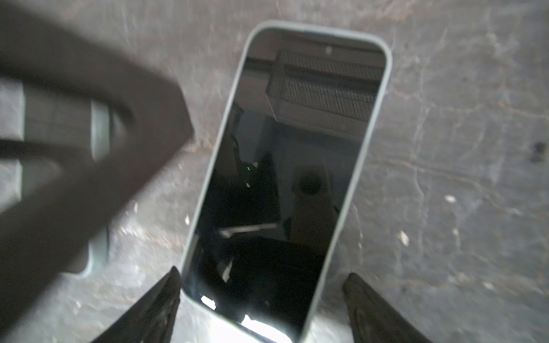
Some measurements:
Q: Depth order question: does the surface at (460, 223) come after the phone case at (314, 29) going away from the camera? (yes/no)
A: no
